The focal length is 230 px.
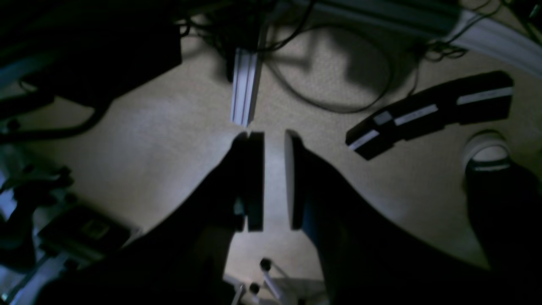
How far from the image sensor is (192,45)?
75.5cm

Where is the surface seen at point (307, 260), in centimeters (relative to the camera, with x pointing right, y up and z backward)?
(19.5, -58.3, -125.9)

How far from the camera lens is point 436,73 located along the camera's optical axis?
0.604 metres

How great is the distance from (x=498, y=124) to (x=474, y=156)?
3.87 inches

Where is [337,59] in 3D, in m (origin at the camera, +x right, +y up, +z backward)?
(0.187, 0.263, -0.655)

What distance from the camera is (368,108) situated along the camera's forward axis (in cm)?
70.8

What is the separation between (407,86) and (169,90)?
0.802m

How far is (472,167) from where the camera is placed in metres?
0.643

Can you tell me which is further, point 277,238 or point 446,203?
point 277,238

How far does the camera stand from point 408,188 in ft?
2.720

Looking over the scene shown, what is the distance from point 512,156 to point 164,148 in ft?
4.104

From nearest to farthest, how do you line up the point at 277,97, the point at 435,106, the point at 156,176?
1. the point at 435,106
2. the point at 277,97
3. the point at 156,176

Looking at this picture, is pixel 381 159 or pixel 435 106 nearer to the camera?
pixel 435 106

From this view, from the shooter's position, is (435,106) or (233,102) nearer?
(435,106)

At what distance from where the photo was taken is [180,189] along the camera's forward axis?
123.1cm

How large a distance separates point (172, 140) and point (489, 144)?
109.7 cm

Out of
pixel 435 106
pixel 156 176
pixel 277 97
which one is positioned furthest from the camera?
pixel 156 176

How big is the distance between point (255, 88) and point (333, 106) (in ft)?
0.848

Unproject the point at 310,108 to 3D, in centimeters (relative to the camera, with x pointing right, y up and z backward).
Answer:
(12.7, 14.5, -76.1)

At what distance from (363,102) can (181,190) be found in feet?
3.248

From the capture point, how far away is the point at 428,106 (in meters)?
0.557

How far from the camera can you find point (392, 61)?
616 mm

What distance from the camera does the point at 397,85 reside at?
2.125 ft
